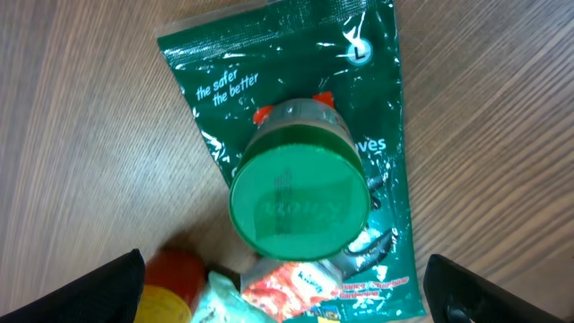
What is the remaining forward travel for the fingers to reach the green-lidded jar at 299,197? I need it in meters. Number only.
0.040
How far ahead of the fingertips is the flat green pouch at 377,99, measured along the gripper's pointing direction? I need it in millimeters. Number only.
117
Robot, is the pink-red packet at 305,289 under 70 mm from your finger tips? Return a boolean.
False
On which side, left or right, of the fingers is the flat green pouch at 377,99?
right
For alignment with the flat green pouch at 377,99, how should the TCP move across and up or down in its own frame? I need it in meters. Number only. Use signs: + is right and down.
0.060, -0.029
